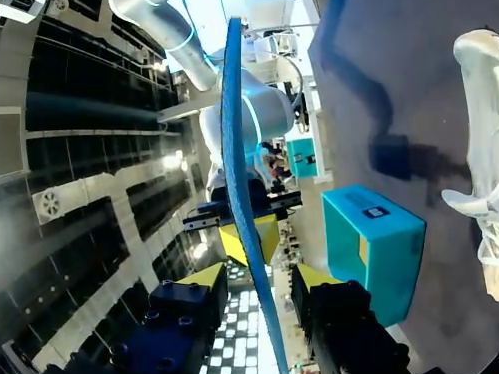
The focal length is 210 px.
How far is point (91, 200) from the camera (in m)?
3.610
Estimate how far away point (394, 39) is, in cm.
27.8
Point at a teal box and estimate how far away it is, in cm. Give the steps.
Location: (301, 156)
Edges: (299, 139), (304, 177)
Apparent size = √((304 - 299)² + (177 - 139)²) = 38 px
Physical size ≈ 27.6 cm
Distance from the camera = focal length · physical size / apparent size = 210 · 27.6 / 38 = 152.5 cm
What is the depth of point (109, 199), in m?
4.164
